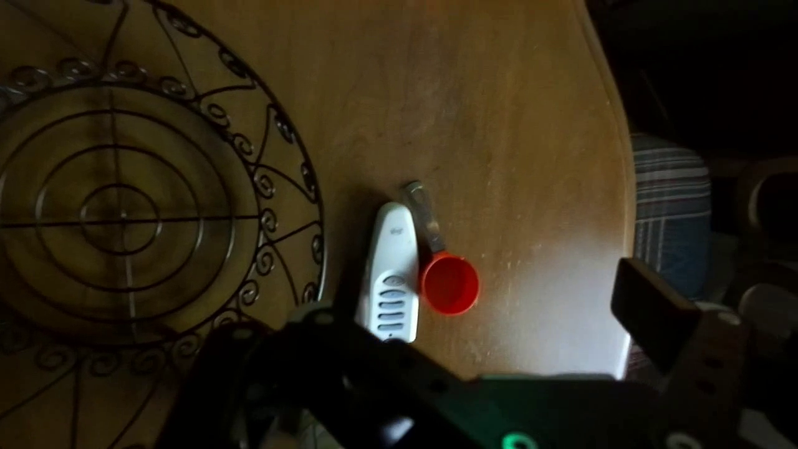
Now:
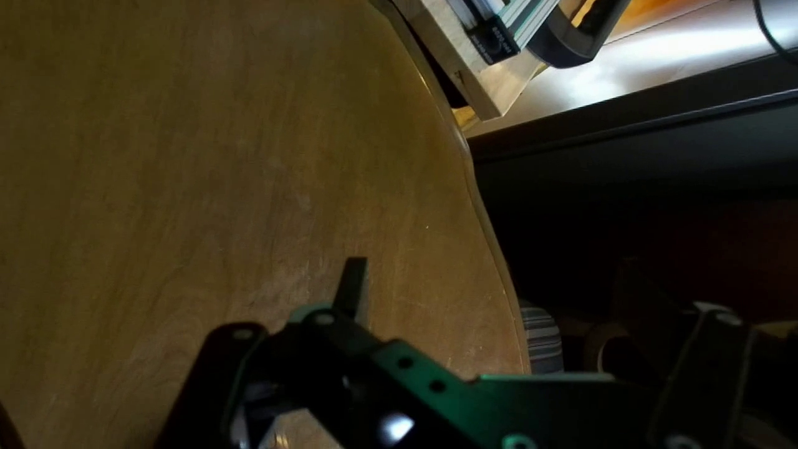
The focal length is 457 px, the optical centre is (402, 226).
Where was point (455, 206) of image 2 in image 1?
[562, 27]
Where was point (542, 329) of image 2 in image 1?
[687, 170]
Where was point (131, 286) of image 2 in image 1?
[330, 95]
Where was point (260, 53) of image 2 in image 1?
out of view
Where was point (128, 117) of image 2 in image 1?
out of view
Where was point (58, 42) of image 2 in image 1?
out of view
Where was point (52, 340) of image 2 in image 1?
[294, 127]
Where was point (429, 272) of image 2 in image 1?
[537, 85]
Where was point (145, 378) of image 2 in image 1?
[344, 153]
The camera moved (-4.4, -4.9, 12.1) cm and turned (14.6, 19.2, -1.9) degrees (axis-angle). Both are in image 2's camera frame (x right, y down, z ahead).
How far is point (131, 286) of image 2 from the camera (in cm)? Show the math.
In image 1: (330, 95)
Lens distortion: small
Without the rotation = (330, 95) rotated by (-14.6, -19.2, 1.9) degrees = (167, 203)
Disparity in y = 203 - 286 = -83 px
Pixels from centre = 203 - 226 = -23 px
Depth = (focal length * move down - pixels from centre * move ahead) / disparity = (457 * (-4.9) - (-23) * 12.1) / (-83) = (-2239.3 - (-278.3)) / (-83) = -1961 / (-83) = 23.6 cm
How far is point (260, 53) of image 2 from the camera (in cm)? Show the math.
In image 1: out of view, so can't triangulate
Estimated depth ≈ 28.0 cm
